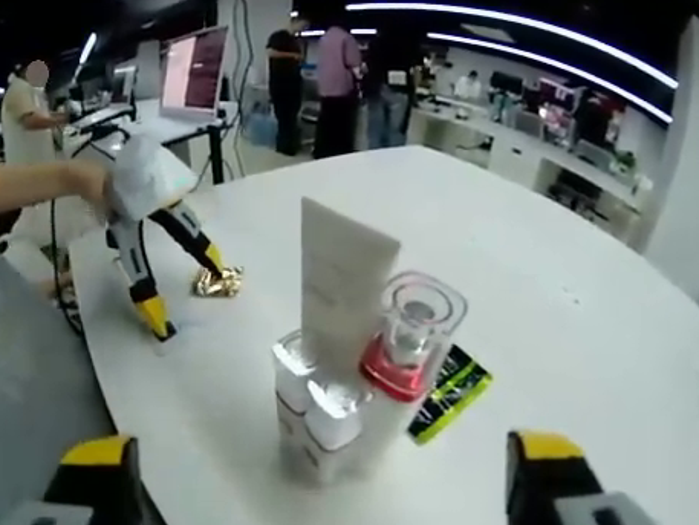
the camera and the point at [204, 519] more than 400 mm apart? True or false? False
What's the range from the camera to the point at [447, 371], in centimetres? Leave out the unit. 30.7
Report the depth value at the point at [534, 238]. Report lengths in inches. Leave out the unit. 24.3
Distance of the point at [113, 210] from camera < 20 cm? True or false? False
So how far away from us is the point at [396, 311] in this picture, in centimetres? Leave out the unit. 13.8
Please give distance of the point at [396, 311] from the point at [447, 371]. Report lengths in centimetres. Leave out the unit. 20.8
